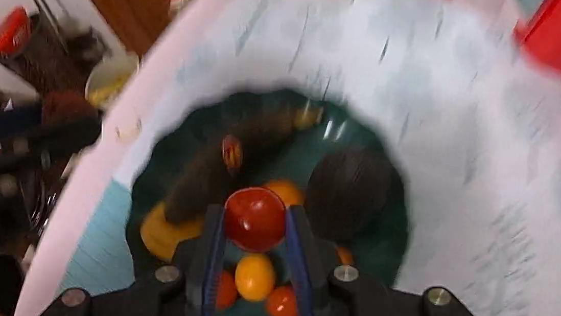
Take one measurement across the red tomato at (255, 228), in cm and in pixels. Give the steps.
Physical size: about 2.7 cm
Opposite edges: (255, 187), (255, 252)
Size in the image = 252 - 187 = 65 px
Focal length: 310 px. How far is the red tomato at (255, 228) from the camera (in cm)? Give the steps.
Distance = focal length * physical size / size in the image = 310 * 2.7 / 65 = 12.9 cm
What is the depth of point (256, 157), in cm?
26.6
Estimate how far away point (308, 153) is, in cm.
27.5
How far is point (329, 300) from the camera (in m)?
0.07
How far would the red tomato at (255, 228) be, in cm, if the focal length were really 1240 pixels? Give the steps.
Distance = focal length * physical size / size in the image = 1240 * 2.7 / 65 = 51.5 cm
